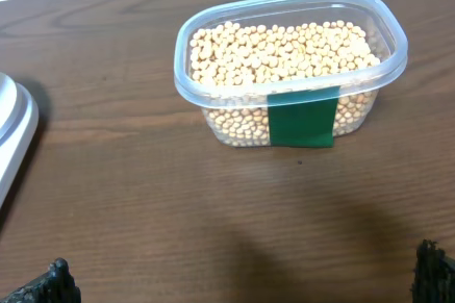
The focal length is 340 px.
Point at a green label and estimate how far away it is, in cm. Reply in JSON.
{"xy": [300, 122], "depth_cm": 23.9}
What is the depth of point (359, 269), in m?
0.203
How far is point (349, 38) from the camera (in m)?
0.260
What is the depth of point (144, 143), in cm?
29.4
